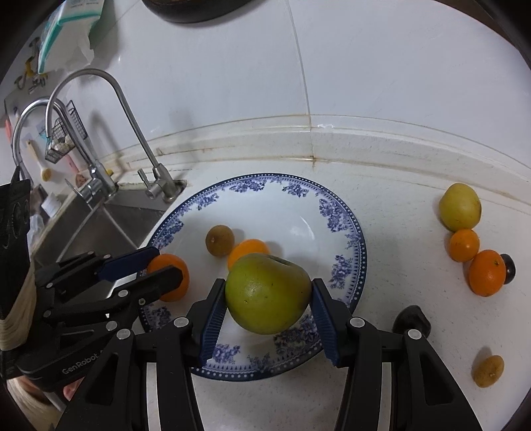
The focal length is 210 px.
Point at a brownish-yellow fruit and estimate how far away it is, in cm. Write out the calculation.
Pixel: (220, 237)
Edges: (220, 225), (220, 256)
Size in pixels = 256 - 225 = 31 px
True size ≈ 2.8 cm
Depth = focal length × true size / size in pixels = 210 × 2.8 / 31 = 19.0 cm
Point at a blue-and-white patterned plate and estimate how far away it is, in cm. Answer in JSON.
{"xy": [307, 226], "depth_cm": 18.5}
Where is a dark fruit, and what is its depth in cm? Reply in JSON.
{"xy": [412, 318], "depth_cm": 9.6}
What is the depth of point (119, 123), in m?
0.342
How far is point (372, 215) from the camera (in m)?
0.185
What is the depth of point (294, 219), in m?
0.195
